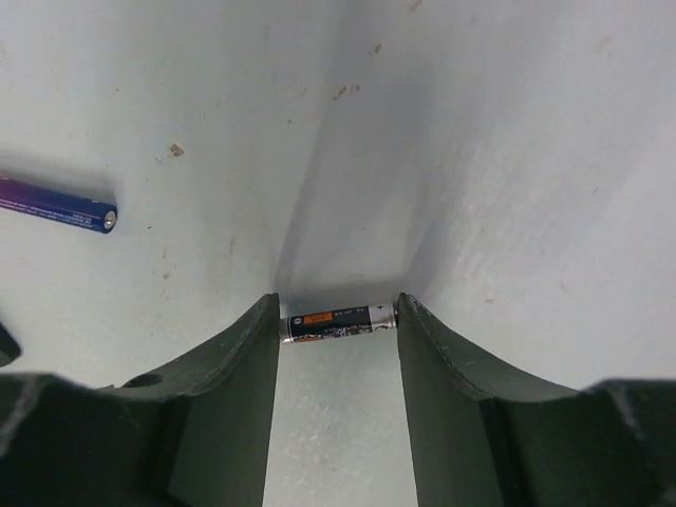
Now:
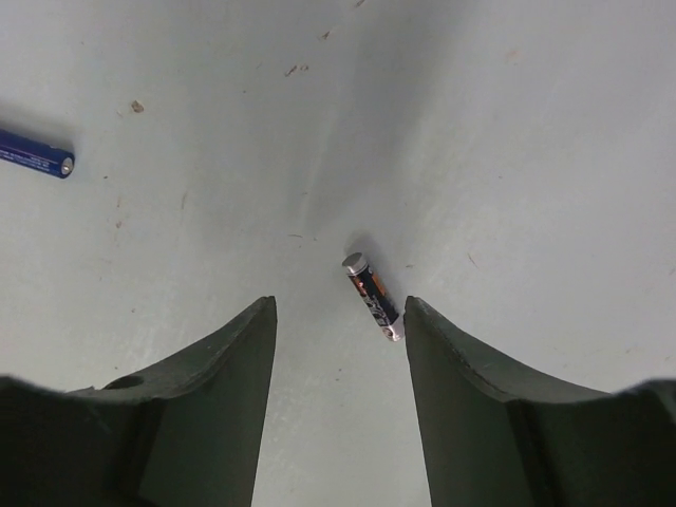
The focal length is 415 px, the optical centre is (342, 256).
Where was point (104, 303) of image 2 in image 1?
[156, 359]
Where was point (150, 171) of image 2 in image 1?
[194, 217]
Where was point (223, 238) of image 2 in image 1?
[276, 282]
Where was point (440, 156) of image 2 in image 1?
[520, 172]
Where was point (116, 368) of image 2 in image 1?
hidden
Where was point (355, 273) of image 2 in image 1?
hidden
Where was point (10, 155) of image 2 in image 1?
[53, 215]
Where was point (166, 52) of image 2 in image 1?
[203, 88]
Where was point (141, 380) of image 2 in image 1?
on the gripper
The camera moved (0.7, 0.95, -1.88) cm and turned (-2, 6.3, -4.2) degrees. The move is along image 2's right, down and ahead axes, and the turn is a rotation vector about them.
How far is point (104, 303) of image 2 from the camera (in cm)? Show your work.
Same point in image 1: (156, 359)
Lens distortion: small
Corrected for the turn = (156, 359) rotated by (2, -6.3, 4.2) degrees = (93, 333)
Disparity in y = 333 − 303 = 30 px
Pixels from centre = 333 − 256 = 77 px
Depth = (focal length × move down − pixels from centre × move ahead) / disparity = (415 × 0.95 − 77 × (-1.88)) / 30 = (394.25 − (-144.76)) / 30 = 539.01 / 30 = 18.0 cm
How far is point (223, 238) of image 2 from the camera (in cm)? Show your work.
Same point in image 1: (276, 282)
Lens distortion: small
Corrected for the turn = (276, 282) rotated by (2, -6.3, 4.2) degrees = (227, 261)
Disparity in y = 261 − 238 = 23 px
Pixels from centre = 261 − 256 = 5 px
Depth = (focal length × move down − pixels from centre × move ahead) / disparity = (415 × 0.95 − 5 × (-1.88)) / 23 = (394.25 − (-9.4)) / 23 = 403.65 / 23 = 17.6 cm
